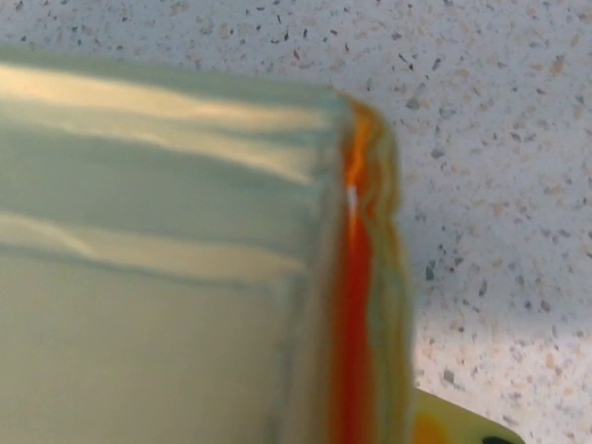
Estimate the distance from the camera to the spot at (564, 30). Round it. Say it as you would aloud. Thirteen centimetres
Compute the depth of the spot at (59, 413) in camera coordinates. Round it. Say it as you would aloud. Thirteen centimetres
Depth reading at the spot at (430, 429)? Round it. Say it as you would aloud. Seven centimetres
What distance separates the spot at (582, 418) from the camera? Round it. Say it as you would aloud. Twelve centimetres
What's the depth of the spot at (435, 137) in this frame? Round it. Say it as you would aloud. Fourteen centimetres
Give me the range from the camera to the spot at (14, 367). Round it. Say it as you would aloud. Thirteen centimetres
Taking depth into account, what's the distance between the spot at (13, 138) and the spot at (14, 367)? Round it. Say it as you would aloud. Eight centimetres
